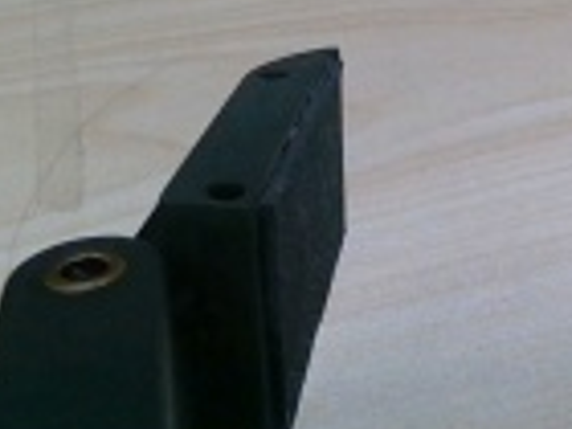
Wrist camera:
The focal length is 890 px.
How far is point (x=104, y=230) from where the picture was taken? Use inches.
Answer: approx. 7.8 inches
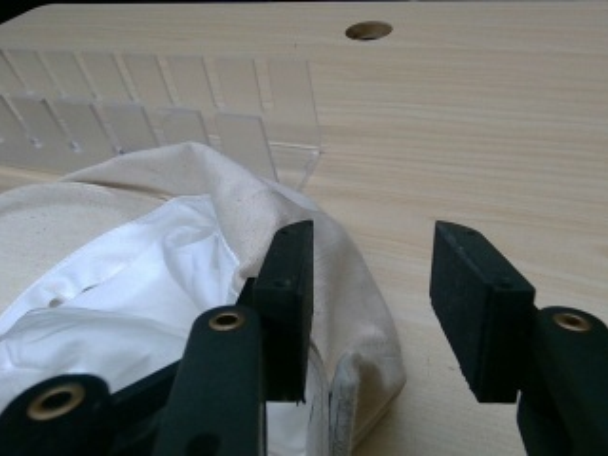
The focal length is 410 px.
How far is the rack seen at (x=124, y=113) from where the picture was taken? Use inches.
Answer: approx. 9.7 inches
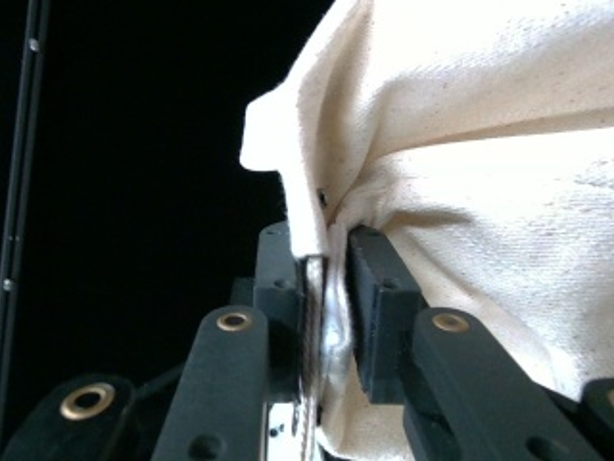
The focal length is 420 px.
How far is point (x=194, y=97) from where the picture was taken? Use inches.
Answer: approx. 41.8 inches
